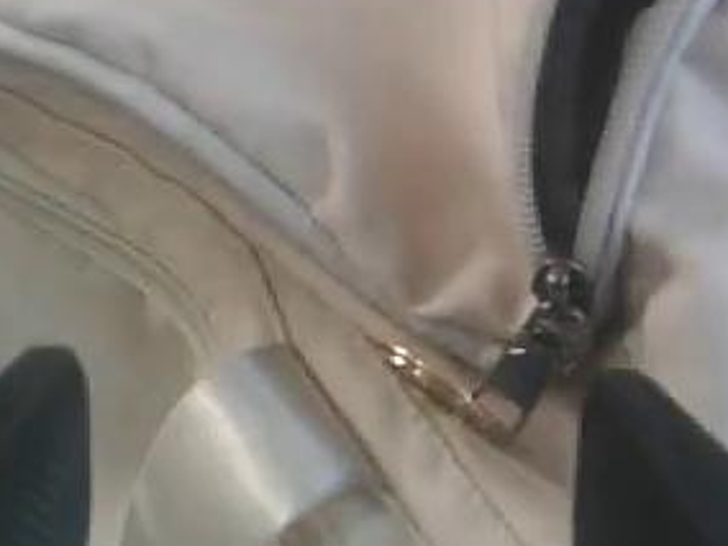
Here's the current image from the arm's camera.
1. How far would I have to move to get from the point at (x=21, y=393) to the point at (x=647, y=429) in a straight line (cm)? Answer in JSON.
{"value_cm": 5.1}
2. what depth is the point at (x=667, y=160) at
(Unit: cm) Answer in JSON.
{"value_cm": 19.3}
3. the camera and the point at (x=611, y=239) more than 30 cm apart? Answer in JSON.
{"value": false}
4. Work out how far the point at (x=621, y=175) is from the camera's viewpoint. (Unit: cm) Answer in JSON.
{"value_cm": 19.5}
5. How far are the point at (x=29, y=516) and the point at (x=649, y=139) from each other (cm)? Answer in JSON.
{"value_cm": 12.2}
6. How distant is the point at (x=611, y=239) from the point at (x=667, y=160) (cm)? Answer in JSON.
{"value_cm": 1.5}
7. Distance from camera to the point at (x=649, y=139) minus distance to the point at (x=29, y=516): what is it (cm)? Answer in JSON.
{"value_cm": 9.3}
